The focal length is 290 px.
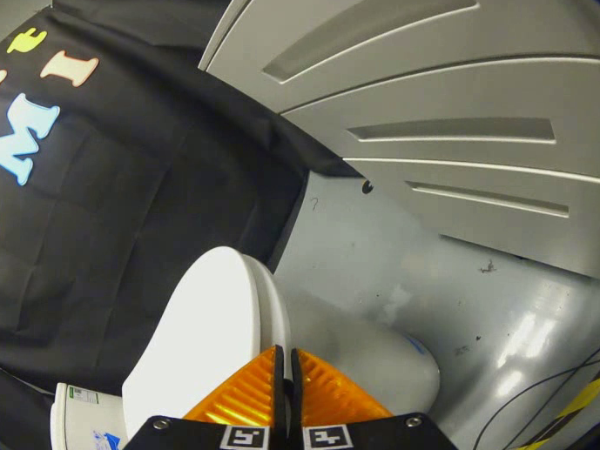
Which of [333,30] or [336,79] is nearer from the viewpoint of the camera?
[333,30]

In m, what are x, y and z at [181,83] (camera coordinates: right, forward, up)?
(-0.468, 0.940, 0.650)

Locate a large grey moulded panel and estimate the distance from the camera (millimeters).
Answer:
(450,107), 157 millimeters

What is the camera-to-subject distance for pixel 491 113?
0.448ft

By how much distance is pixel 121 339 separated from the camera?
33.16 inches

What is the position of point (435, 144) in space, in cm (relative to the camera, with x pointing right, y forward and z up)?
(11.2, 20.9, 7.6)

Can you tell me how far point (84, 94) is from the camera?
77.0 cm

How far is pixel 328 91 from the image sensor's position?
0.220 meters

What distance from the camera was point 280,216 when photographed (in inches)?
48.24

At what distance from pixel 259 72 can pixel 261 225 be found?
3.146ft

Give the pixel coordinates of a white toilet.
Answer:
[202, 342]

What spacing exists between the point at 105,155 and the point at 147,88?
357 millimetres

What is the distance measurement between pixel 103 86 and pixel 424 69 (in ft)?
3.920

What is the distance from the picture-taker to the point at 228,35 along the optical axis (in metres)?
0.185

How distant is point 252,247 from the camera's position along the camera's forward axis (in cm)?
114.3

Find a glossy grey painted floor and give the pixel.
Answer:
(511, 325)

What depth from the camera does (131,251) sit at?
89.7cm

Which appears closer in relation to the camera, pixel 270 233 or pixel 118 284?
pixel 118 284

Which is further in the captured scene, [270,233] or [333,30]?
[270,233]

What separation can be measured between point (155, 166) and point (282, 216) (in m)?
0.581
